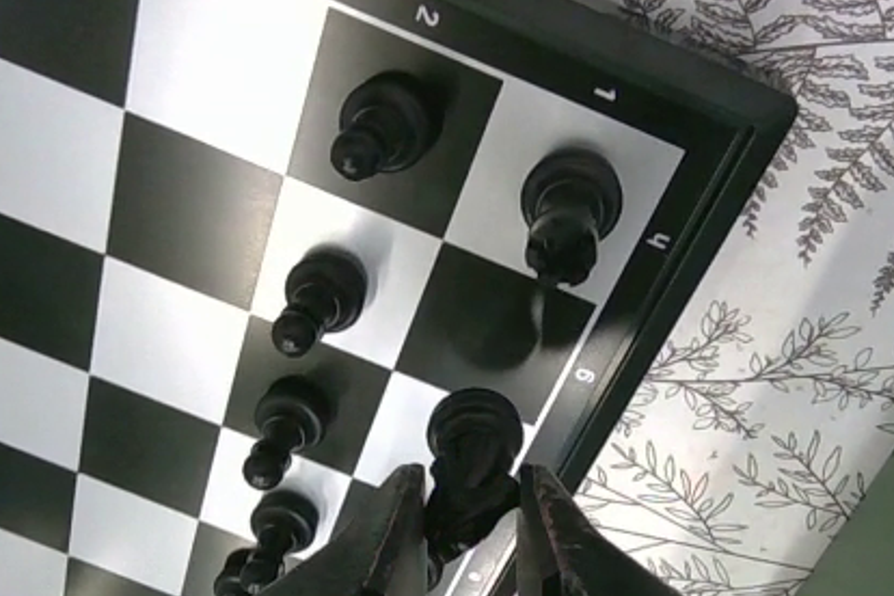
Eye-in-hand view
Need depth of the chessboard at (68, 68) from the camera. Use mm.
Approximately 151 millimeters
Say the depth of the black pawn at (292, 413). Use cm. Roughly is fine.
Approximately 18 centimeters
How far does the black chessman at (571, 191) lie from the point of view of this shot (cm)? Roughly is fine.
Approximately 14 centimeters
